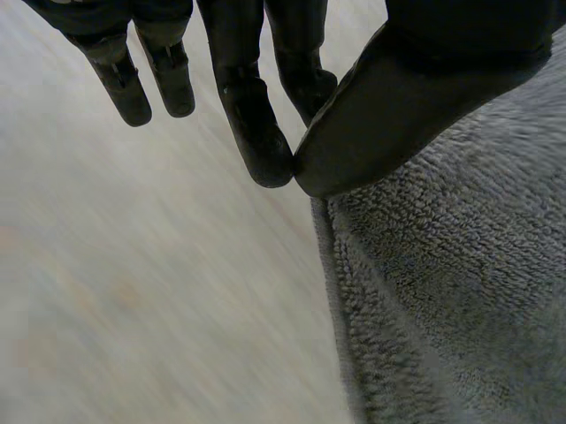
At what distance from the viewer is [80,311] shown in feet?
1.64

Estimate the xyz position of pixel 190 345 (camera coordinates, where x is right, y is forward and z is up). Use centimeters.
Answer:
(-13.9, 51.6, -19.6)

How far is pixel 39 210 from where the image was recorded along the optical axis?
1.720 feet

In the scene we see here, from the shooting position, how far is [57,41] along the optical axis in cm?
58.3

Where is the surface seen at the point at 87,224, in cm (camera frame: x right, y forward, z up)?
(-30.3, 53.3, -1.5)

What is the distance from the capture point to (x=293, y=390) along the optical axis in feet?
1.73

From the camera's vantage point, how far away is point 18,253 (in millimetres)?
503

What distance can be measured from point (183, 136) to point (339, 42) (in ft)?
1.25

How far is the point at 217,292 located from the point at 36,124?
1.302 feet

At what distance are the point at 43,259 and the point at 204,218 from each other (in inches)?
9.48

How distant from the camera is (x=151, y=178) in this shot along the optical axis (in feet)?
1.87

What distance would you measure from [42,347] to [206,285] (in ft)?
0.77

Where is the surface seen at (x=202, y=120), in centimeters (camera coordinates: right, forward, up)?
(-14.3, 61.1, 16.7)

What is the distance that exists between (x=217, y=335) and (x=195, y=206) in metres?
0.21

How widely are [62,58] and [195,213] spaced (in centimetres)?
34.7

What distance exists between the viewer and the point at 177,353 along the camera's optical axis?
50.9 cm

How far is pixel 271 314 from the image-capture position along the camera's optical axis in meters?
0.55

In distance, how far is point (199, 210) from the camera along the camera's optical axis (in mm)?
575
